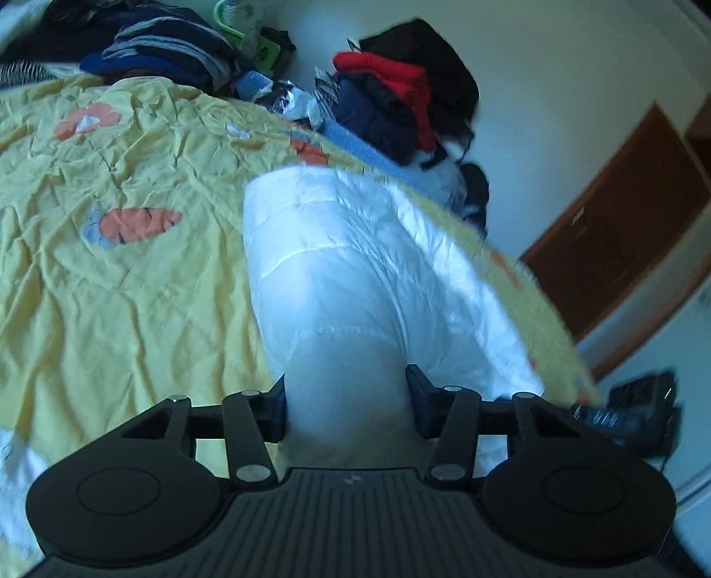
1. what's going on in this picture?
A black two-fingered gripper has hold of a puffy white quilted item above a yellow patterned bedsheet, with piles of clothes and a brown door in the background.
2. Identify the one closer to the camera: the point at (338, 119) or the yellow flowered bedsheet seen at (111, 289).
the yellow flowered bedsheet seen at (111, 289)
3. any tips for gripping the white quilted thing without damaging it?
Close gently on a thick fold of the fabric and lift slowly so it doesn't snag or tear.
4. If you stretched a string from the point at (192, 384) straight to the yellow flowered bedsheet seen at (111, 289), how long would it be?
~93 millimeters
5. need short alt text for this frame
Gripper holding white quilted fabric over a bed
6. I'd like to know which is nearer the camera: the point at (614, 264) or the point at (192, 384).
the point at (192, 384)
